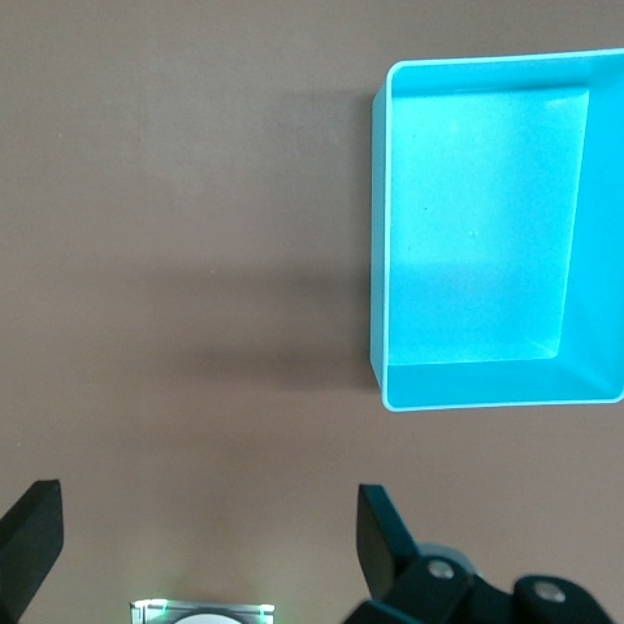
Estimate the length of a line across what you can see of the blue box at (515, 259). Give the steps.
True size ≈ 32.1 cm
Edges: (515, 56), (515, 404)
Size in pixels = 404 - 56 = 348 px
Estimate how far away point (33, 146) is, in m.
0.539
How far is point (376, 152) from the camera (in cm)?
51.3
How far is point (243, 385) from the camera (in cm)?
60.2
